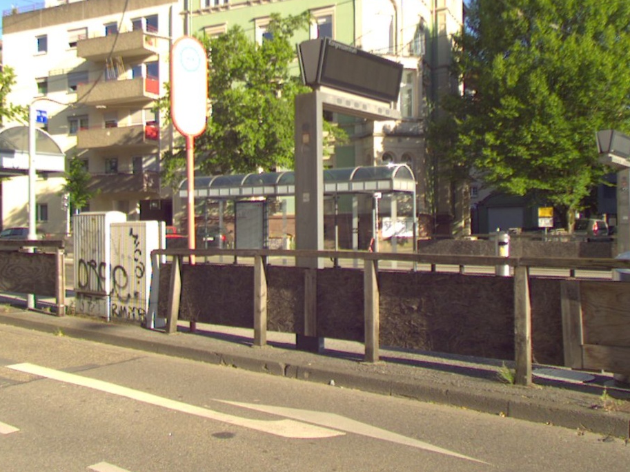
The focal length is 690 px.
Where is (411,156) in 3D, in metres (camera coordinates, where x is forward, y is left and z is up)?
(35.42, -4.86, 3.94)

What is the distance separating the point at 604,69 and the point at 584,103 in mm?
1433

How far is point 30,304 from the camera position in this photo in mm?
10400

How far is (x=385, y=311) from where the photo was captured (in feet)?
21.3

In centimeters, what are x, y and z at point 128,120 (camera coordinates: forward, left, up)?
(4164, 1156, 699)

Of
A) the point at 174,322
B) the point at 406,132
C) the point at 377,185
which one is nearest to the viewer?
the point at 174,322

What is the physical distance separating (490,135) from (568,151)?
10.9ft

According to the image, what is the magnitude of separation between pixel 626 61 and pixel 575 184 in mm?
5603

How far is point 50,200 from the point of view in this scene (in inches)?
1741

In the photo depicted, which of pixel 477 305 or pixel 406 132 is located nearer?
pixel 477 305

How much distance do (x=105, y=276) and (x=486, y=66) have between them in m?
29.2

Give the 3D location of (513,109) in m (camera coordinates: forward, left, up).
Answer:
(29.55, -8.27, 5.20)

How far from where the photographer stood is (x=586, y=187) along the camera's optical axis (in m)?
32.1

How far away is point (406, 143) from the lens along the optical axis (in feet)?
115

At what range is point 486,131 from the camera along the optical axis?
30.6m

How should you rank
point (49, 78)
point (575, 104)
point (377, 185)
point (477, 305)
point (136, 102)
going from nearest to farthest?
point (477, 305), point (377, 185), point (575, 104), point (136, 102), point (49, 78)

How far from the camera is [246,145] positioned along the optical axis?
30.0 m

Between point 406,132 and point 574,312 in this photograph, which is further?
point 406,132

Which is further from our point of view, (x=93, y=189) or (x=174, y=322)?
(x=93, y=189)

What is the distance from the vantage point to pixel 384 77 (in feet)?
27.0

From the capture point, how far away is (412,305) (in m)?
6.34

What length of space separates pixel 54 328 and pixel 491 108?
25.8 meters

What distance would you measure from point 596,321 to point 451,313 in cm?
116
